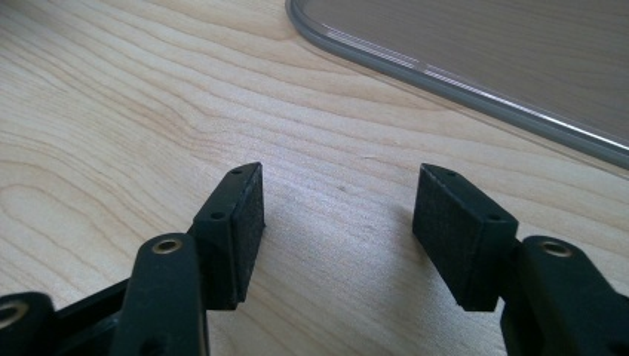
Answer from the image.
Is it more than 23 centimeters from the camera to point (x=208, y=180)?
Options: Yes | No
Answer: No
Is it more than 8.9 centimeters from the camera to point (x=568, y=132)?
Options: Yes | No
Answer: Yes
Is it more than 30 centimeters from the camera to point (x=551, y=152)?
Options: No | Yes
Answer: No
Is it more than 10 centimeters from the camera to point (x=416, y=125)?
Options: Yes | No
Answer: Yes
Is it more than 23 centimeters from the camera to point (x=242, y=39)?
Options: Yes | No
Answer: No
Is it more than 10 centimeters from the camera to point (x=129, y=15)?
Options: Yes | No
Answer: Yes
